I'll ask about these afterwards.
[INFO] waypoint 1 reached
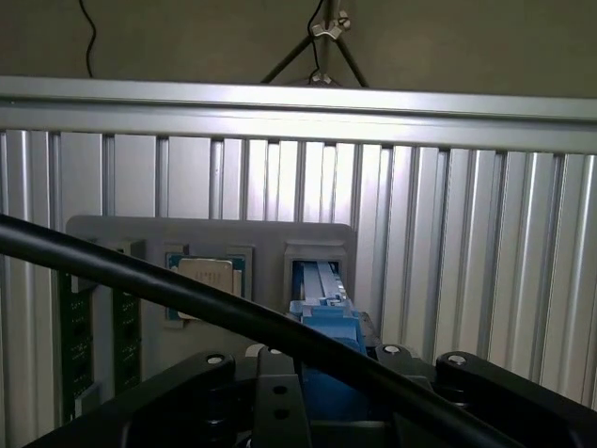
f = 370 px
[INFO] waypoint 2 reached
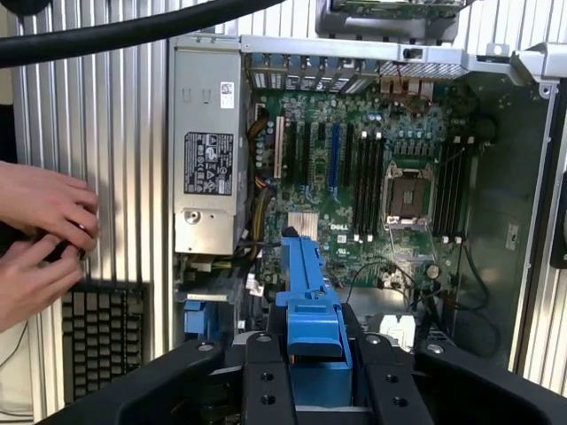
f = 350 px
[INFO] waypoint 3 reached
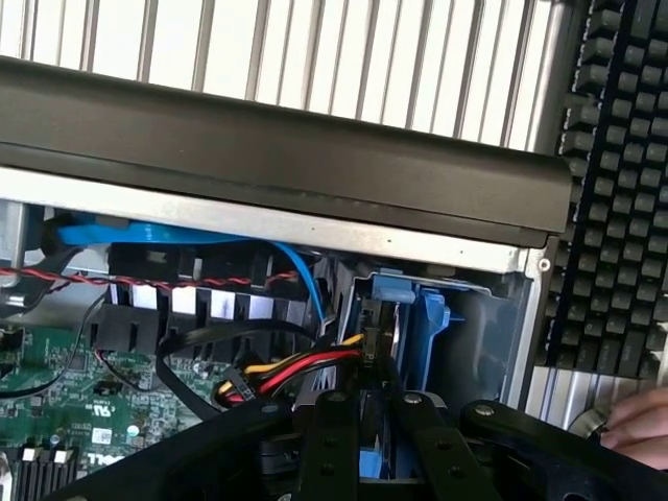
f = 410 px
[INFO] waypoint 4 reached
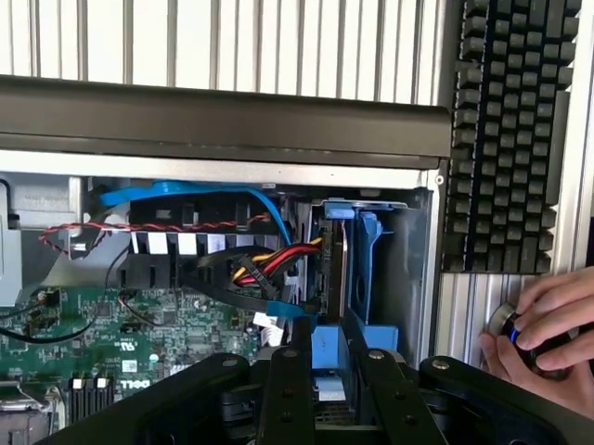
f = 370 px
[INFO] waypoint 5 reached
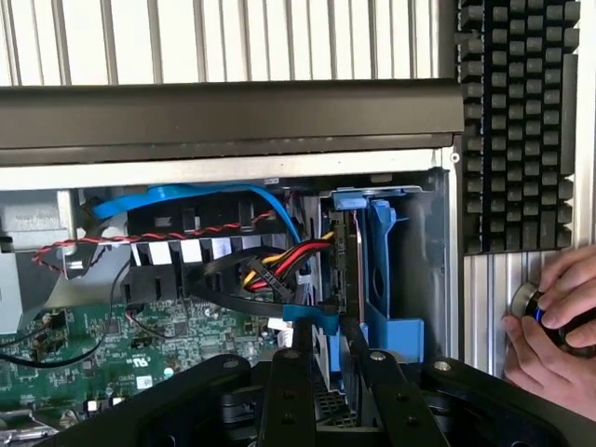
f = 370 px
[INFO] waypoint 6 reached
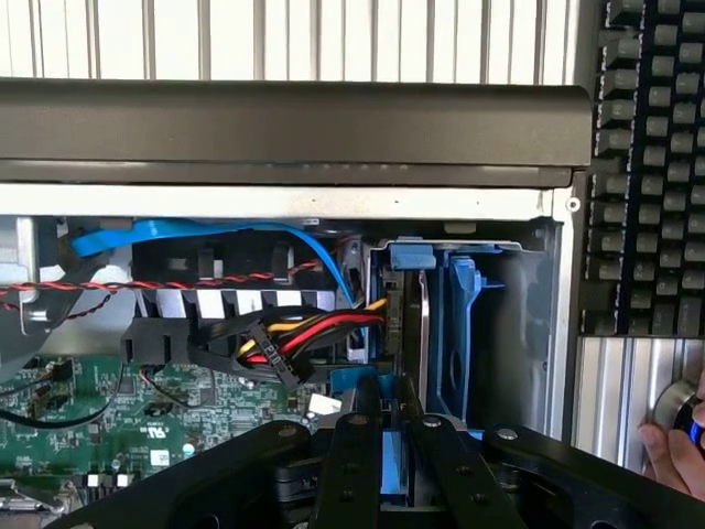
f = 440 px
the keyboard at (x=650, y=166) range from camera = 28.6 centimeters
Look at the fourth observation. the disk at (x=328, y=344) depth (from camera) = 22.1 centimeters
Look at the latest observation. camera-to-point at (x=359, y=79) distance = 31.5 centimeters
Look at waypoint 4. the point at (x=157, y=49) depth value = 34.5 centimeters
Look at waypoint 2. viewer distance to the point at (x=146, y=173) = 52.9 centimeters
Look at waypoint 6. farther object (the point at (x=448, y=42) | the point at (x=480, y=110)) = the point at (x=448, y=42)
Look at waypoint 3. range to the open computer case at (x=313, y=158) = 14.5 centimeters
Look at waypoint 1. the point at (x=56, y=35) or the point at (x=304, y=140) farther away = the point at (x=56, y=35)
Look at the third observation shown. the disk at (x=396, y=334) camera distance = 18.0 centimeters
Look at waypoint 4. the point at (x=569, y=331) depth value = 37.0 centimeters
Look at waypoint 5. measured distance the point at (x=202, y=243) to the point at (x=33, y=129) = 11.5 centimeters
